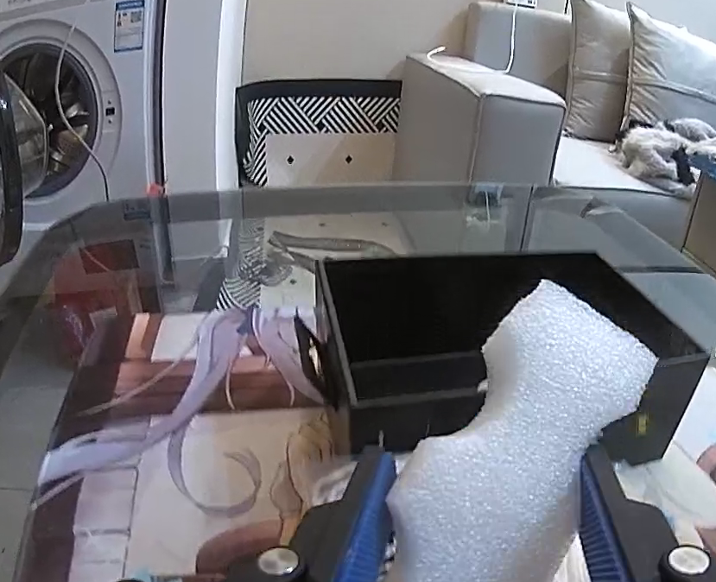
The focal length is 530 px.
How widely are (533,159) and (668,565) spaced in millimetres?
1028

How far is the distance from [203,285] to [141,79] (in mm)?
836

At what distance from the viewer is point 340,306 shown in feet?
0.98

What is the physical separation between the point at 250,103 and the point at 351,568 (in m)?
1.67

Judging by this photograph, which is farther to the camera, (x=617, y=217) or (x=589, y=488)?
(x=617, y=217)

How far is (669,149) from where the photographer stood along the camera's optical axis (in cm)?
108.9

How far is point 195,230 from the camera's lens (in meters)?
0.51

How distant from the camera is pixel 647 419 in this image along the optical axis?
22.8cm

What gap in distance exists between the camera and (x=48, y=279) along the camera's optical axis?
0.43 metres

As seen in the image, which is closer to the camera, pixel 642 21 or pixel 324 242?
pixel 324 242

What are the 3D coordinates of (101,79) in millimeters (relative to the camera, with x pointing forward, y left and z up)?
(1002, 584, 453)

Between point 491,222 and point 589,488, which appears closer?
point 589,488

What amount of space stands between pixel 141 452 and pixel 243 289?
17.7cm

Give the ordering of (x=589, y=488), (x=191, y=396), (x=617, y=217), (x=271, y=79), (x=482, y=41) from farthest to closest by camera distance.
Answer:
1. (x=271, y=79)
2. (x=482, y=41)
3. (x=617, y=217)
4. (x=191, y=396)
5. (x=589, y=488)

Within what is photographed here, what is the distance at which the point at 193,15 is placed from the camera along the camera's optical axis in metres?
1.00

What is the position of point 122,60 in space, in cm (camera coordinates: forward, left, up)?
(99.1, 53.3, 48.9)

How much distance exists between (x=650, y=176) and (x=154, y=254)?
3.638 feet

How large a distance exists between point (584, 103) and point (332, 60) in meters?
0.80

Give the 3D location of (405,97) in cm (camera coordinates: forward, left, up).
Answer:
(156.5, -12.6, 59.9)

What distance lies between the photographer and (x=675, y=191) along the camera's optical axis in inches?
41.86

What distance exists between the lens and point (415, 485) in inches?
3.99

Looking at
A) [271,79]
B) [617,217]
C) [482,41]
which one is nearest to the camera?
[617,217]

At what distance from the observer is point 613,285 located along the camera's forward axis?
0.29 meters
